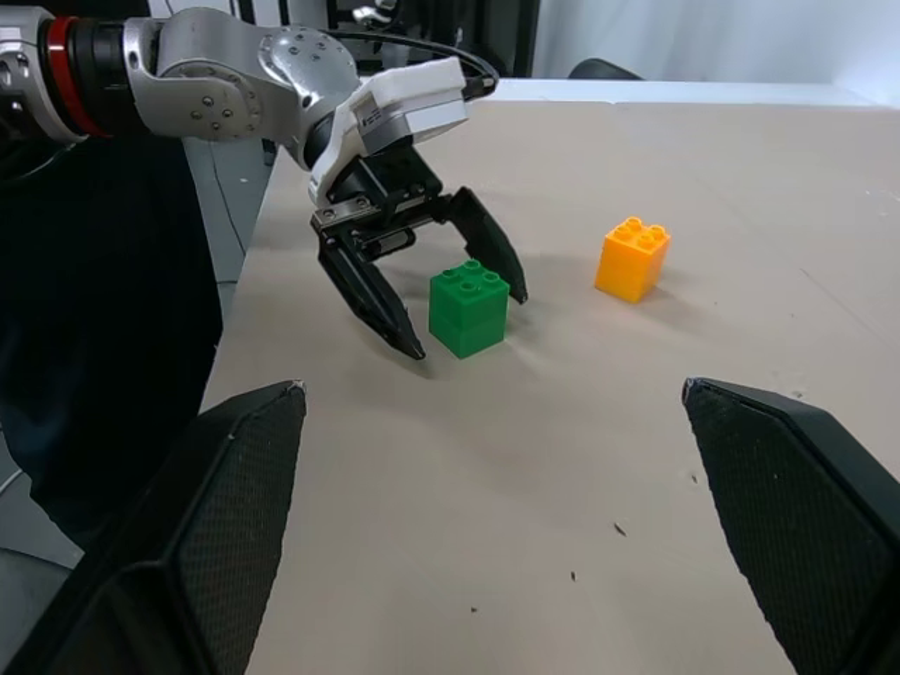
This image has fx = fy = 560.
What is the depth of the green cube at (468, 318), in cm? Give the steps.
Real size ≈ 4.9 cm
Endpoints: (468, 260), (468, 355)
Size in pixels = 355 − 260 = 95 px
Distance = focal length × real size / size in pixels = 560 × 4.9 / 95 = 28.9 cm
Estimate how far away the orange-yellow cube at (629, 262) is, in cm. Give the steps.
Real size ≈ 4.7 cm
Endpoints: (618, 297), (643, 224)
Size in pixels = √((643 − 618)² + (297 − 224)²) = 77 px
Distance = focal length × real size / size in pixels = 560 × 4.7 / 77 = 34.2 cm
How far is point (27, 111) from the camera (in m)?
0.273
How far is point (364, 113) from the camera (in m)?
0.235
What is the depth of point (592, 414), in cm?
26.0
